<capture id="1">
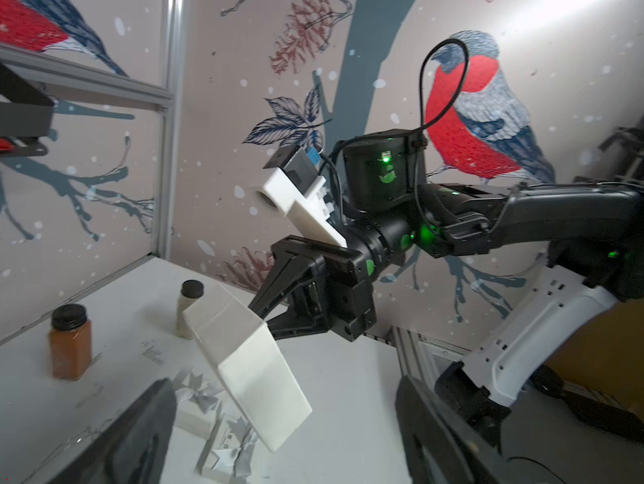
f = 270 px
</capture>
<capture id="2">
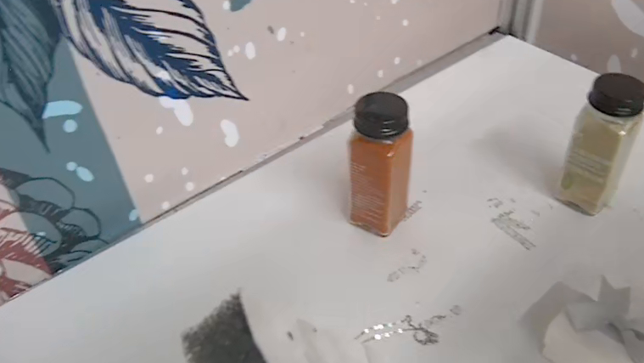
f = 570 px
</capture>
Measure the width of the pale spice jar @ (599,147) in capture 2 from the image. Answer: 4.7 centimetres
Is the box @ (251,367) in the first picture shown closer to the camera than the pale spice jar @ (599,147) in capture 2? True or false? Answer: true
